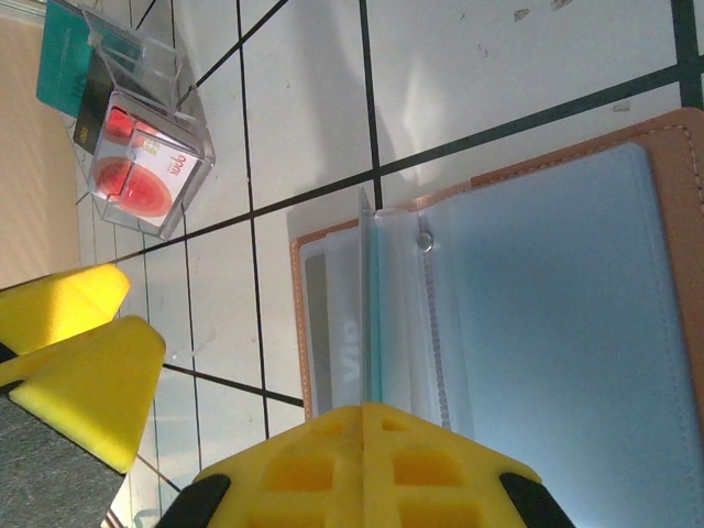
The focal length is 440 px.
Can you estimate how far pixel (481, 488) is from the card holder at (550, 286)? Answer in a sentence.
They're about 7.4 centimetres apart.
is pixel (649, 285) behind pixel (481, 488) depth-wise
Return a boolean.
True
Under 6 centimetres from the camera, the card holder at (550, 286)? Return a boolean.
False
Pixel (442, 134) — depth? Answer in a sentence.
I'd estimate 14.7 centimetres.
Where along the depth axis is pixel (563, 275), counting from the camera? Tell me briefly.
Looks like 11.6 centimetres.
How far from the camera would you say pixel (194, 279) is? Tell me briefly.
About 31.1 centimetres from the camera.
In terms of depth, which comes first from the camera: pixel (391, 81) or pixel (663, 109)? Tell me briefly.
Pixel (663, 109).
